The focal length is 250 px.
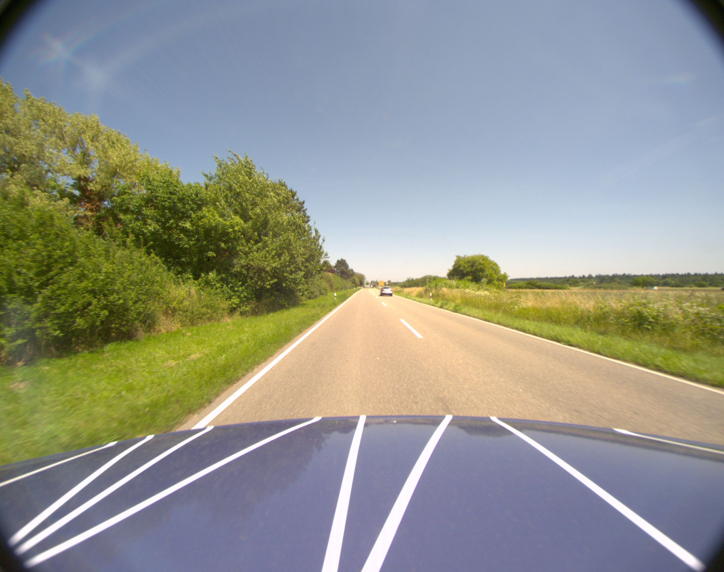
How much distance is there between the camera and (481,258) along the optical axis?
33.8 m

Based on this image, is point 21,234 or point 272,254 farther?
point 272,254

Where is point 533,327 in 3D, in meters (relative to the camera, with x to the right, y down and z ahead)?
(6.37, 1.44, 9.53)

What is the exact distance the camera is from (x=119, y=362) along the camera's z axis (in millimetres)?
6398

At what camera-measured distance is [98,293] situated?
6.73 meters

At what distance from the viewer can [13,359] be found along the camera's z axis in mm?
5568

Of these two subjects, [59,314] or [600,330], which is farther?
[600,330]

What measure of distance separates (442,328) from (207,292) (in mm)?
11571

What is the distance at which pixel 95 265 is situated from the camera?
270 inches

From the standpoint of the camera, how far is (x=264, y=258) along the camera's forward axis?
1462cm

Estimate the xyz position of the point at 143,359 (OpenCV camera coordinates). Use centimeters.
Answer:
(-561, 181, 650)

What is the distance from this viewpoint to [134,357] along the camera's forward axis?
6825 millimetres

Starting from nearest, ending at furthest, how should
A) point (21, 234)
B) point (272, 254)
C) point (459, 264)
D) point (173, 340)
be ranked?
1. point (21, 234)
2. point (173, 340)
3. point (272, 254)
4. point (459, 264)

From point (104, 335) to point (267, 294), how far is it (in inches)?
395

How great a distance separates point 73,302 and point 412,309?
1577 centimetres

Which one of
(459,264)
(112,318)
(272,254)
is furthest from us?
(459,264)

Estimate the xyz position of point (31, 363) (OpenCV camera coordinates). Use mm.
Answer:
(-7680, 1717, 5881)

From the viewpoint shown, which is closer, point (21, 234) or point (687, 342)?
point (21, 234)

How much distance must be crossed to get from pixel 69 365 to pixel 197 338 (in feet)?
11.0

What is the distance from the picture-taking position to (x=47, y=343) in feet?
20.2

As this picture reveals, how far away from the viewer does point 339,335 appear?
337 inches

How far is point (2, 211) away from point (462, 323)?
14883mm

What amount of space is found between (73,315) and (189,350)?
2.54m
